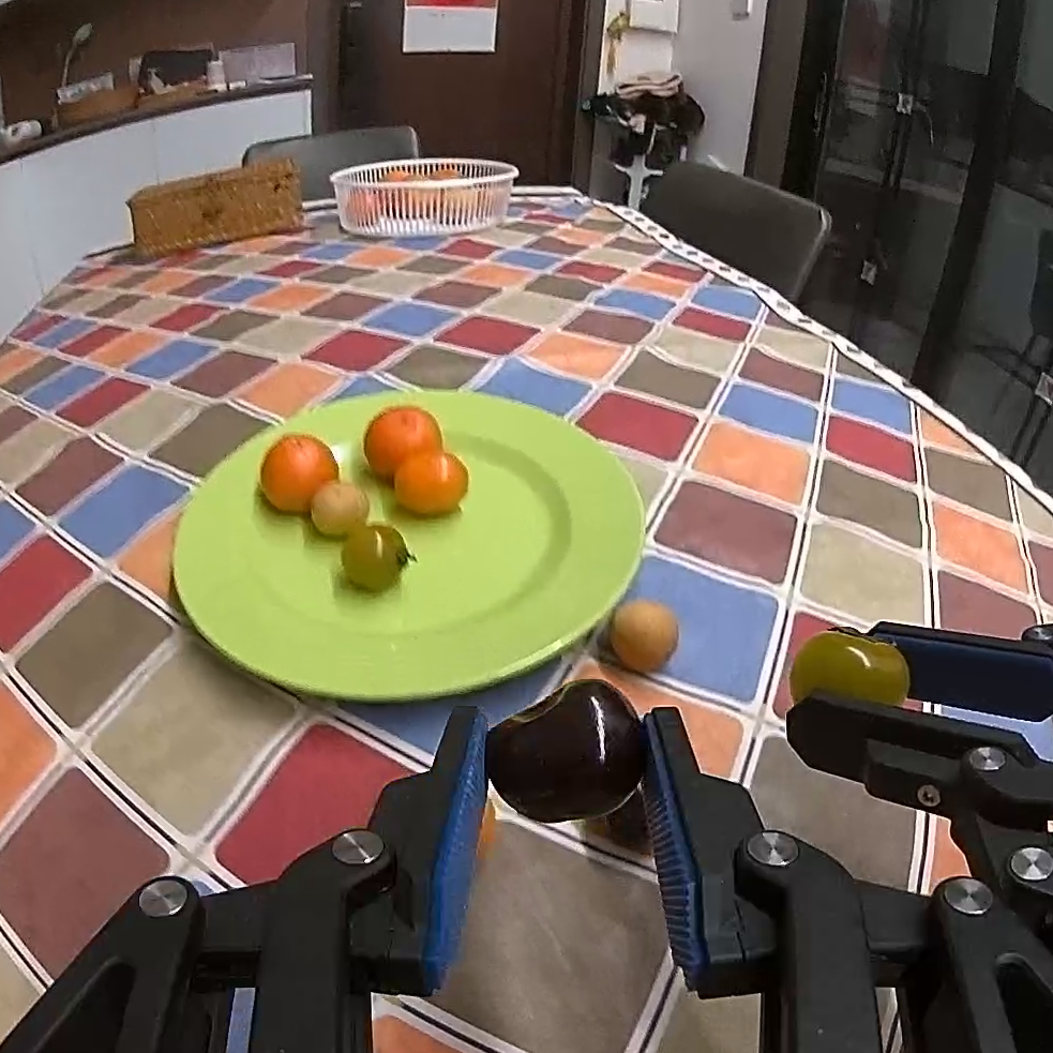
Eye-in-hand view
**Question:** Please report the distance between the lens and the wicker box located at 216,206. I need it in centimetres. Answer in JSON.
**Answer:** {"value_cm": 69.9}

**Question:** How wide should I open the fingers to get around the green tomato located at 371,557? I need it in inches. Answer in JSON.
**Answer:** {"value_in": 1.1}

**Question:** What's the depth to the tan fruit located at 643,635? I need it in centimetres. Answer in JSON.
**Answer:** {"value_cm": 23.9}

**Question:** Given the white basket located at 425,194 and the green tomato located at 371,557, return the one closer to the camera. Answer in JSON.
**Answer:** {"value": "green tomato"}

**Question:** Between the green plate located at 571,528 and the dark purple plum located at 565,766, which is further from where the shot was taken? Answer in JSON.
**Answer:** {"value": "green plate"}

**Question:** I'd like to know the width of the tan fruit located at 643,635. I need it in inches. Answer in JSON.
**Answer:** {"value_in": 1.0}

